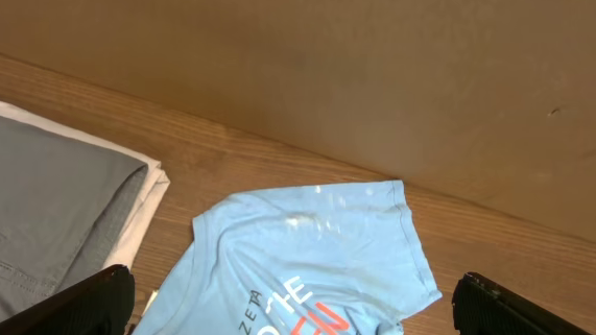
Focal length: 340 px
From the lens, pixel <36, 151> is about 35.7 centimetres away.
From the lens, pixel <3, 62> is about 46.8 centimetres away.
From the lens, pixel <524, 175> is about 47.6 centimetres away.
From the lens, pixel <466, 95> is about 36.2 centimetres away.
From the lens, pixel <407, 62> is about 33.7 centimetres away.
